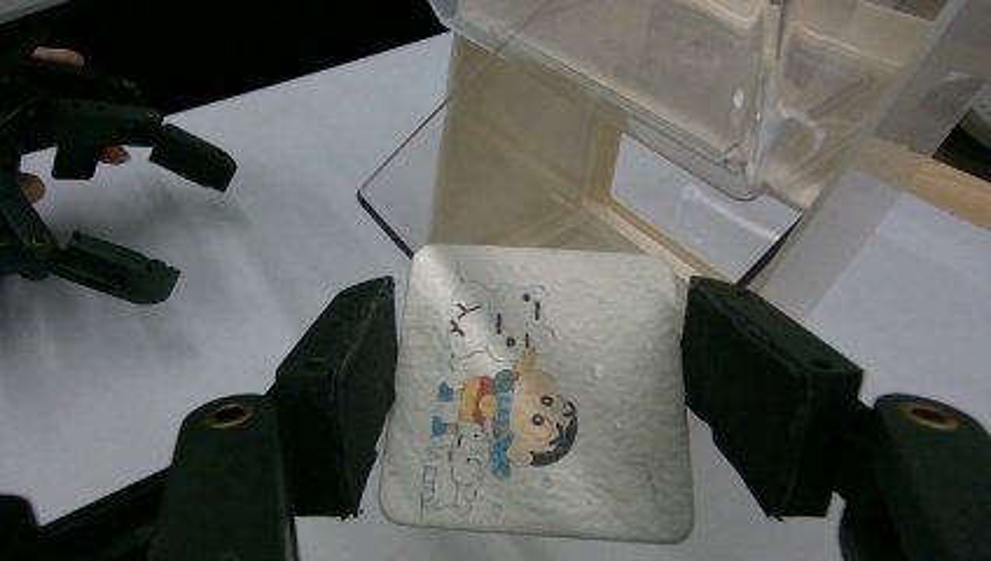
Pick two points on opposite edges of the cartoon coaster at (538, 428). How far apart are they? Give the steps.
Actual size ≈ 5.0 cm
Opposite edges: (396, 382), (683, 401)
Apparent size = √((683 − 396)² + (401 − 382)²) = 288 px
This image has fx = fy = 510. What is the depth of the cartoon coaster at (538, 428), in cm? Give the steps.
Distance from the camera = focal length × actual size / apparent size = 510 × 5.0 / 288 = 8.9 cm
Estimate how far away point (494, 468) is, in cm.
8.2
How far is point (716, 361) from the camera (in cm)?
8.2
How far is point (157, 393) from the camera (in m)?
0.22
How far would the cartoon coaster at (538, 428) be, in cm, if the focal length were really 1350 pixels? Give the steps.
Distance from the camera = focal length × actual size / apparent size = 1350 × 5.0 / 288 = 23.4 cm
